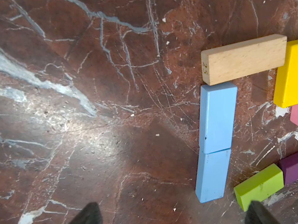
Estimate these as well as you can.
[request] offset fingertips→the tan block @ <244, 59>, gripper frame, all three axes
A rough figure will do.
[reply] 2 inches right, then 2 inches up, then 4 inches forward
[request] If the jaws kept going straight ahead, would they pass within 0.6 inches of the light blue block @ <217, 116>?
[reply] nope
[request] What's the remaining forward stroke to the light blue block @ <217, 116>? A rough figure will do.
[reply] 4 inches
